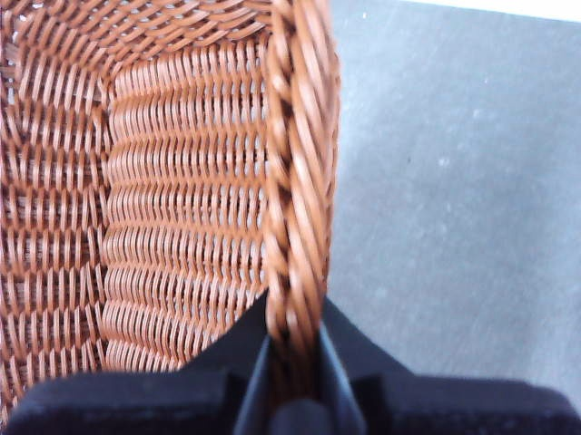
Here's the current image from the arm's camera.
> Guess how far the surface at (x=216, y=43) is from the lens. Report lengths in centimeters. Number only.
18.2
> I need to know which of the surface at (x=438, y=239) and the surface at (x=142, y=100) is farther from the camera.
surface at (x=438, y=239)
> distance camera the surface at (x=115, y=131)
Report lengths in centimeters. Number only.
22.5
